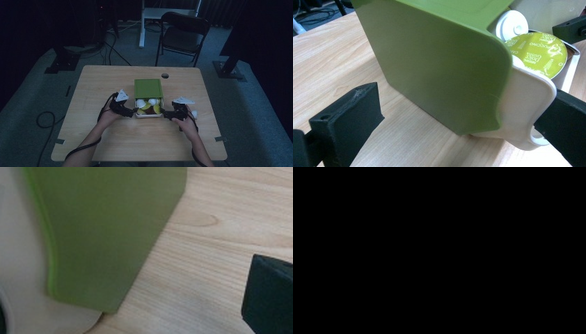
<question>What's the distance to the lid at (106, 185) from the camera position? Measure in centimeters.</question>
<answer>10.7</answer>
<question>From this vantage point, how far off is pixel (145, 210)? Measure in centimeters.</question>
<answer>15.5</answer>
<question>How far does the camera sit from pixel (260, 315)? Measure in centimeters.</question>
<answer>9.5</answer>
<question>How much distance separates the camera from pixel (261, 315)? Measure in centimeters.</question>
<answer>9.5</answer>
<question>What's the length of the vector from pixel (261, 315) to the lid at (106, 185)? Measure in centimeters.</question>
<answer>6.9</answer>
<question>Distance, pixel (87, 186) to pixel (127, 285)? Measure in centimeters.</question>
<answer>8.2</answer>
